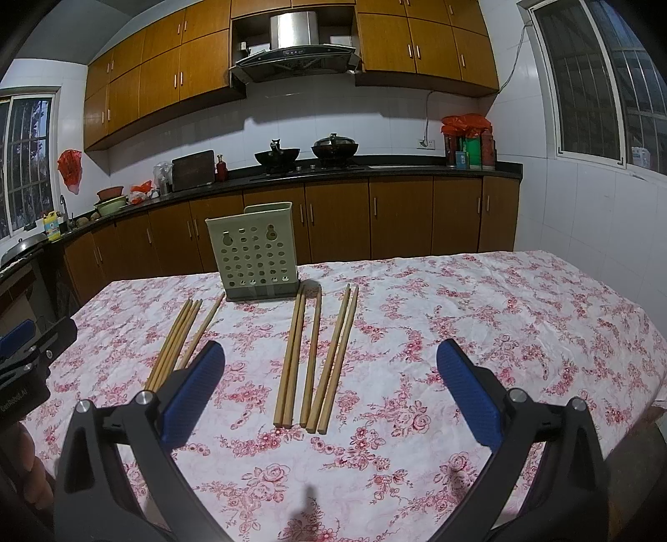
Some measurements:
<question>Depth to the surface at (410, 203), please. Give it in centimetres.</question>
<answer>Maybe 152 cm.</answer>
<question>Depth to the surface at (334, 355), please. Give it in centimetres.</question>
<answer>Maybe 29 cm.</answer>
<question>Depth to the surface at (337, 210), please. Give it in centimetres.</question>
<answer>Maybe 153 cm.</answer>
